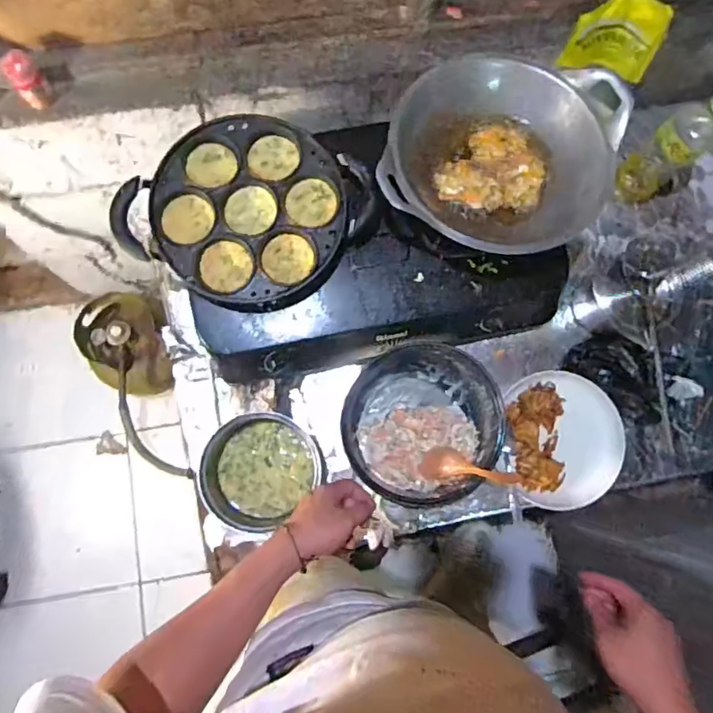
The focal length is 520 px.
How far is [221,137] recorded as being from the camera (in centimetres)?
75.9

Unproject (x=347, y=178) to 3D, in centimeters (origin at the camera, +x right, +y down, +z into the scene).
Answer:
(-1.3, -25.8, 75.3)

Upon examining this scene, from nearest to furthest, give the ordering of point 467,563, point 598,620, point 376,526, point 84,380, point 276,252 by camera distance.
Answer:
1. point 598,620
2. point 276,252
3. point 376,526
4. point 467,563
5. point 84,380

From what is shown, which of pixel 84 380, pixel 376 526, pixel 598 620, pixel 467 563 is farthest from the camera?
pixel 84 380

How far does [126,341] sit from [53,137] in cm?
53.0

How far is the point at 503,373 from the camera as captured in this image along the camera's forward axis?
2.920ft

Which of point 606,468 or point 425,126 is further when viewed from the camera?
point 606,468

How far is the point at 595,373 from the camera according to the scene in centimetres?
87.1

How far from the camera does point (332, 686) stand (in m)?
0.381

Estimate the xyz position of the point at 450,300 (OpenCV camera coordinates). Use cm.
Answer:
(14.8, -8.9, 81.5)

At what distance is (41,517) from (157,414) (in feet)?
1.454

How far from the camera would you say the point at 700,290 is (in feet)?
3.046

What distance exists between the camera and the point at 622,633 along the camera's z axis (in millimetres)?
515

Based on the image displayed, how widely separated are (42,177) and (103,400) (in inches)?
32.04

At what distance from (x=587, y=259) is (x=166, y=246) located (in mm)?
717

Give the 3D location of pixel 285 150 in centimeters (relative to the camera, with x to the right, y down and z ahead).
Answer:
(-10.5, -30.6, 77.0)

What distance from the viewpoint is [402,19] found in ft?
2.679

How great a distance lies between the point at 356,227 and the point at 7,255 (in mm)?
1220

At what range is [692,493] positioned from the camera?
145.7 cm

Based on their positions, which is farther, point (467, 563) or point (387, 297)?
point (467, 563)

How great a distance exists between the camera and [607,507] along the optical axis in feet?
4.742

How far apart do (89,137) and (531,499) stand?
942 mm

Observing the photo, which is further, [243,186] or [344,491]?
[243,186]
